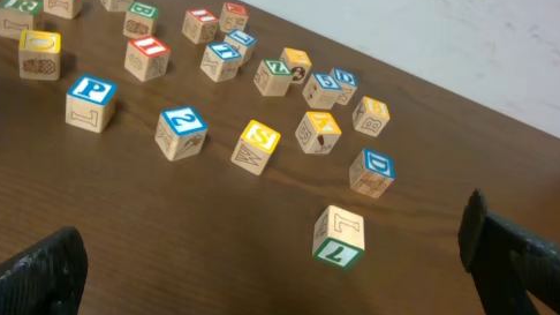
Looking at this photo, which direction (right or left) should the gripper shift to line up with the pale-sided cube at column 182, row 127?
left
With respect to the pale-sided cube at column 182, row 127, what is the relative position of the yellow-faced cube at column 259, row 139 along the camera's left/right, up/down and forward/back axes? Use centimetres.
6.1 right; 1.0 down; 2.2 forward
